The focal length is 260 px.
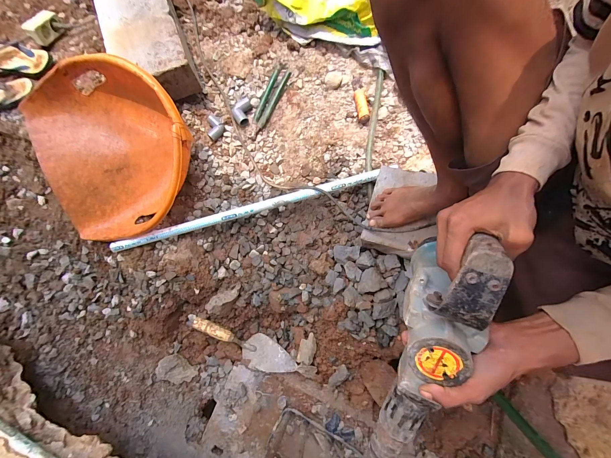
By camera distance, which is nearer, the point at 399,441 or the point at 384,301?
the point at 399,441

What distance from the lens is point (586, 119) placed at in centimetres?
25.7

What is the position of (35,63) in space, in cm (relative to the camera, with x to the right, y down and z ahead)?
(-85.7, -52.5, 83.2)

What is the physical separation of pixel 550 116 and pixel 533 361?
0.278 metres

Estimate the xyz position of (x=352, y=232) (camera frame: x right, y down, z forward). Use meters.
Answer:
(0.135, 0.009, 0.756)

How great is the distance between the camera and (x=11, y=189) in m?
0.831

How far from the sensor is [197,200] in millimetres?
763

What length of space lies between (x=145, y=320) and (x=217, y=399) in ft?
0.951

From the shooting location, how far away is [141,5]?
764 mm

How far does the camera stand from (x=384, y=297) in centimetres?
62.9

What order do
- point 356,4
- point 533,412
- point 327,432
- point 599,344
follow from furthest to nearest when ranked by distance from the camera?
point 356,4, point 327,432, point 533,412, point 599,344

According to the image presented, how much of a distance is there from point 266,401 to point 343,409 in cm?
20.5

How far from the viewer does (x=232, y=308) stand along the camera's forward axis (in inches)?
27.86

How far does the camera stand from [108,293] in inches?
29.66

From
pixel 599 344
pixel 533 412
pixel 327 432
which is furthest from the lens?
pixel 327 432

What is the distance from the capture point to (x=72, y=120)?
0.653 meters

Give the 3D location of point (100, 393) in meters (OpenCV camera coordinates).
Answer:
(-0.542, 0.435, 0.694)

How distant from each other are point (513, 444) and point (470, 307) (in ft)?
1.537

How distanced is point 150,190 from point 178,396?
57.1 cm

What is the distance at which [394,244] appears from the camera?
0.605m

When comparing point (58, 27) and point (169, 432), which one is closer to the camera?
point (169, 432)

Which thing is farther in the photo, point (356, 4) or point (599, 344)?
point (356, 4)

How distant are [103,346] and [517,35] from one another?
105.2 cm
